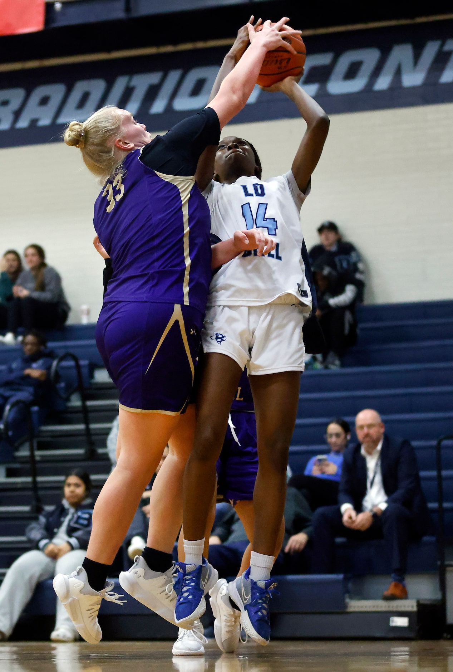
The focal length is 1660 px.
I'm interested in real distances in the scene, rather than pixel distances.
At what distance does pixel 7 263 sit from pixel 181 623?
15153 mm

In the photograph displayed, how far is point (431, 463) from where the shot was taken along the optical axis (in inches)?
551

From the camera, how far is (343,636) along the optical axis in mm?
10537

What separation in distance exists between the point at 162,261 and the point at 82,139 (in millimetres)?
625

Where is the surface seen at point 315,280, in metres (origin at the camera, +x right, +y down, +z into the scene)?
(0.96, -0.60, 17.93)

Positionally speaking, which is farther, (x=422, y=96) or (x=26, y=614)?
(x=422, y=96)

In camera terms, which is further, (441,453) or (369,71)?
(369,71)

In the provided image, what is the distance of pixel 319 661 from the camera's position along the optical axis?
19.1ft

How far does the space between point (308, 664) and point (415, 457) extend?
685 cm

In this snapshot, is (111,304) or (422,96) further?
(422,96)

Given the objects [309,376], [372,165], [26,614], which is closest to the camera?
[26,614]

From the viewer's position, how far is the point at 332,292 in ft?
58.6

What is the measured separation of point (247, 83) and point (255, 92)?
566 inches

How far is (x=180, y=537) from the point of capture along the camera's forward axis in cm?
727

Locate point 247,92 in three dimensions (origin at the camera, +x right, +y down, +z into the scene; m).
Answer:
(0.08, -0.90, 6.16)

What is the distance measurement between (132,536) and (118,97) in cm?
1008

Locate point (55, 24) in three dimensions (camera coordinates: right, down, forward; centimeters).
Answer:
(-203, -371, 1977)

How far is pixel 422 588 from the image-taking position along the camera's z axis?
11.4 meters

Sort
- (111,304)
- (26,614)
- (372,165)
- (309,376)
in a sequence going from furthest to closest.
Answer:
1. (372,165)
2. (309,376)
3. (26,614)
4. (111,304)

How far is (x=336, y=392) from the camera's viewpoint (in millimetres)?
16398

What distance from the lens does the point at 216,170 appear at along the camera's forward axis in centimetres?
702

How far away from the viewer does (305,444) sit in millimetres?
15199

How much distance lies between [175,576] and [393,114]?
14233 millimetres
